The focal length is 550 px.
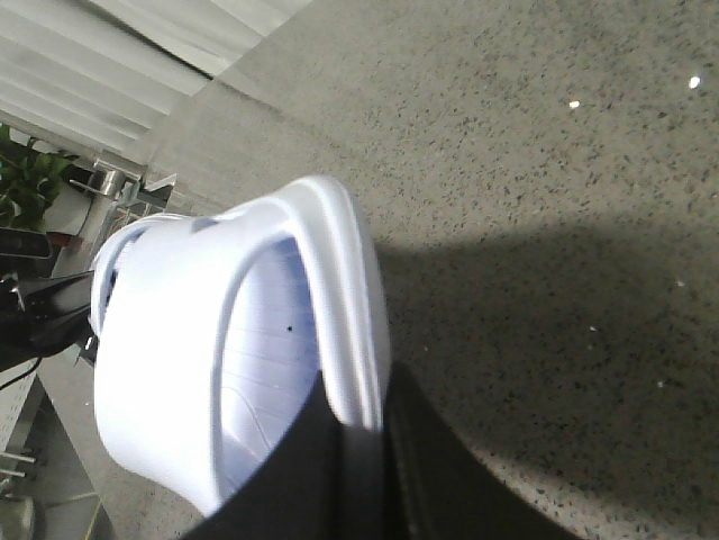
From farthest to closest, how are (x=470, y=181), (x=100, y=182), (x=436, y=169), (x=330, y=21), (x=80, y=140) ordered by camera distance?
(x=80, y=140) > (x=100, y=182) > (x=330, y=21) > (x=436, y=169) > (x=470, y=181)

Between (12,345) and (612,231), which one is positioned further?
(12,345)

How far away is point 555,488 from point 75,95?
1.24 meters

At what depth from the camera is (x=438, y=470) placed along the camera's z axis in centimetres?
7.5

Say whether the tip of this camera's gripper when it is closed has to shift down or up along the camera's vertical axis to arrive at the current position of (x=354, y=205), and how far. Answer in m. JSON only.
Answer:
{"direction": "up", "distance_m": 0.044}

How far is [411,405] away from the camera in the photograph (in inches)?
3.70

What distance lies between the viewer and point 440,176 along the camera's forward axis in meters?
0.34

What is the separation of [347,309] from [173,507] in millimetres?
450

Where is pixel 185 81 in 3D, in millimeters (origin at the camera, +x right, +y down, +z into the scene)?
(-316, -314, 984)

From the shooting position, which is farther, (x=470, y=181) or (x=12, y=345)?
(x=12, y=345)

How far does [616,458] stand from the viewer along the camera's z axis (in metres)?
0.20

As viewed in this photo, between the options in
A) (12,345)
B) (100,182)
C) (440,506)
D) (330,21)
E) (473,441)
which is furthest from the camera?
(100,182)

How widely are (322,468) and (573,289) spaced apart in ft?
0.61

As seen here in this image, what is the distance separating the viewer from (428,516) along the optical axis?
0.07 metres

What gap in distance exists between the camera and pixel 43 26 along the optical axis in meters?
0.92

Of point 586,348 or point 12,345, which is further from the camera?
point 12,345

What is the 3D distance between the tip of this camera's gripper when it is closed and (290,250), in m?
0.06

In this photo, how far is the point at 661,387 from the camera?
0.20 m

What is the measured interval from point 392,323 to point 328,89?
0.959 ft

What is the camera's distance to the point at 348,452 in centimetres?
9.0

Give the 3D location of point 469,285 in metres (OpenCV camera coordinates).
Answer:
(0.055, 0.014, 0.288)

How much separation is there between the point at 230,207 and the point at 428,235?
1.208ft

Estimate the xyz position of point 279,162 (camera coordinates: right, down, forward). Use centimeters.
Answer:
(-8.7, -9.9, 56.6)

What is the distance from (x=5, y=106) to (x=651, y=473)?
1527mm

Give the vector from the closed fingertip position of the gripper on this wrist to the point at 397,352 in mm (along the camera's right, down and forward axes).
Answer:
(18, 22, 196)

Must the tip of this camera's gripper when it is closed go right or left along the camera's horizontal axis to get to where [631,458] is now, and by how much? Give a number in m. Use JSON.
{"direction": "right", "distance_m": 0.093}

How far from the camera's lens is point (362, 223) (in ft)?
0.39
